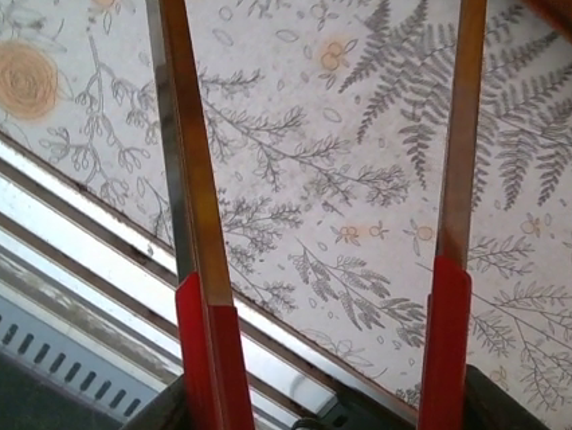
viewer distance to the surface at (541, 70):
24.8cm
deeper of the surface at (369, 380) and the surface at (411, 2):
The surface at (369, 380)
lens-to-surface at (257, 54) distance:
26.2cm
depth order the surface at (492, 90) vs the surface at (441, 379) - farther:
The surface at (492, 90)
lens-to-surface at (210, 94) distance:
27.2cm
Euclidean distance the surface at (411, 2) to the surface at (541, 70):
7.2cm
